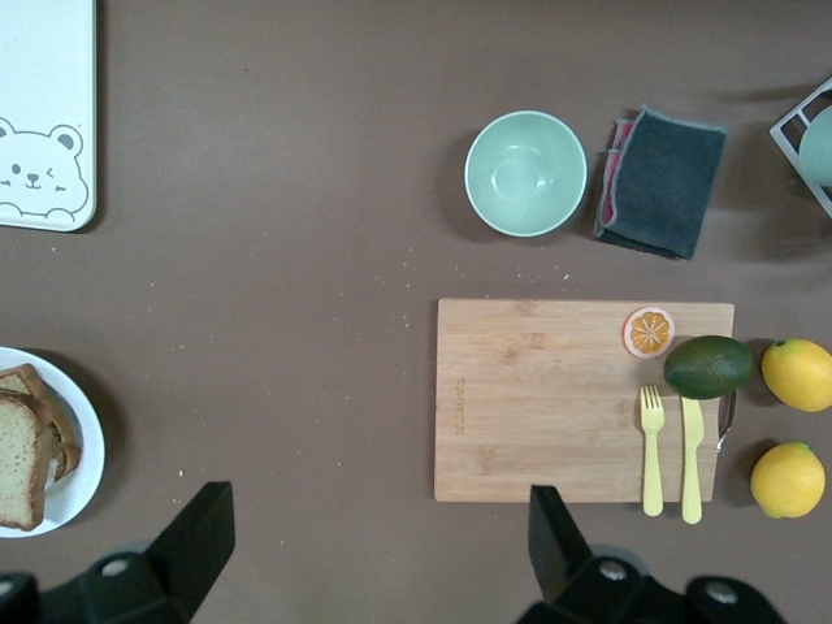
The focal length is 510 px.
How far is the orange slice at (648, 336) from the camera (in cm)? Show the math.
Real size: about 5.7 cm
Edge pixels: (648, 307), (648, 358)
Size in pixels = 358 - 307 = 51 px
Depth = focal length * real size / size in pixels = 510 * 5.7 / 51 = 57.0 cm
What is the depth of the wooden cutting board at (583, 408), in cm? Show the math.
Real size: about 23.5 cm
Edge pixels: (582, 501), (585, 302)
Size in pixels = sqrt((585 - 582)^2 + (501 - 302)^2) = 199 px
Depth = focal length * real size / size in pixels = 510 * 23.5 / 199 = 60.2 cm
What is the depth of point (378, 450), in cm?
58.9
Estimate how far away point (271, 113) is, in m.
0.533
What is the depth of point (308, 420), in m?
0.584
